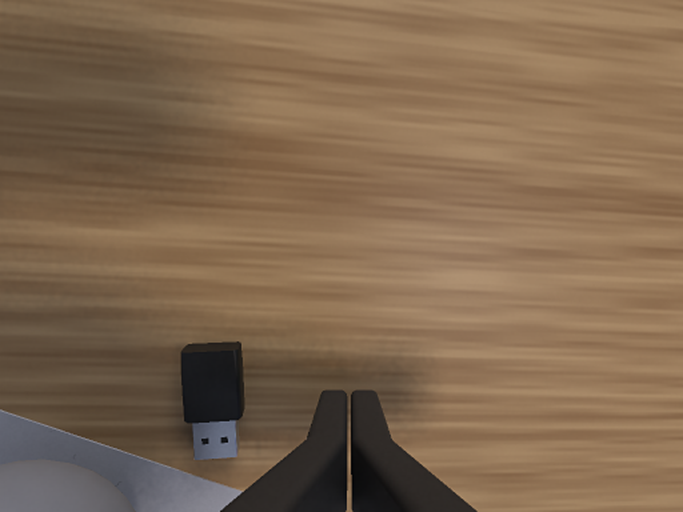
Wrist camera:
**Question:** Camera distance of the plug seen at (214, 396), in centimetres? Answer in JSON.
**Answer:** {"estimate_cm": 10.4}

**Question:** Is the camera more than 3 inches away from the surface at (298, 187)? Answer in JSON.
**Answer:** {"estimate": true}

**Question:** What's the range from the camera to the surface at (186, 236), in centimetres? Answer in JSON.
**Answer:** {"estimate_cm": 10.5}

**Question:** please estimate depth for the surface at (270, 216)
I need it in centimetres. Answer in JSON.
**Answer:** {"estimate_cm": 10.7}

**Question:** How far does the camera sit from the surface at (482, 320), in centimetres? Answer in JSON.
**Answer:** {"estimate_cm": 11.7}

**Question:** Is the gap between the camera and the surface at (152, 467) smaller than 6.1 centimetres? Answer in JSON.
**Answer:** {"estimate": false}

